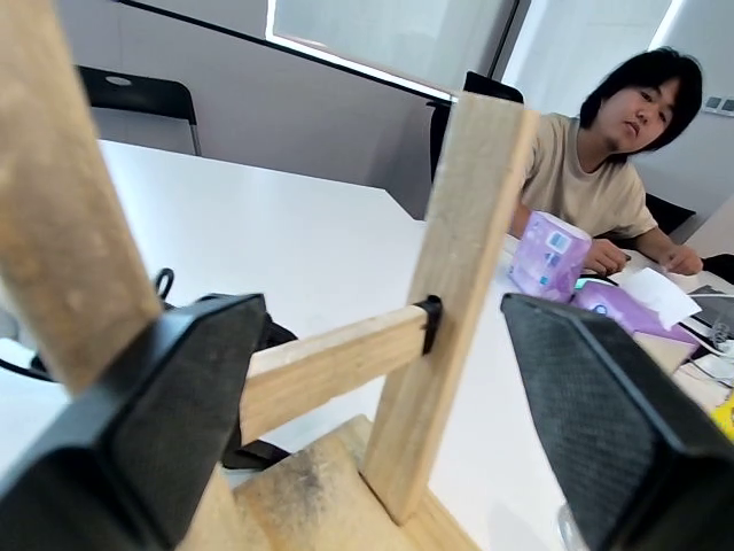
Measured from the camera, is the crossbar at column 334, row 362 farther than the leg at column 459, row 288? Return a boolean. false
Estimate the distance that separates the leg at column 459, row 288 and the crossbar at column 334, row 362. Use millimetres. 67 millimetres
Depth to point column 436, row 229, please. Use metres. 0.166 metres
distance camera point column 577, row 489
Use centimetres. 6.7 centimetres
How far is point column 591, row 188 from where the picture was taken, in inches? 36.6 inches
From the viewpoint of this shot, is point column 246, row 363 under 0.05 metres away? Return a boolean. false
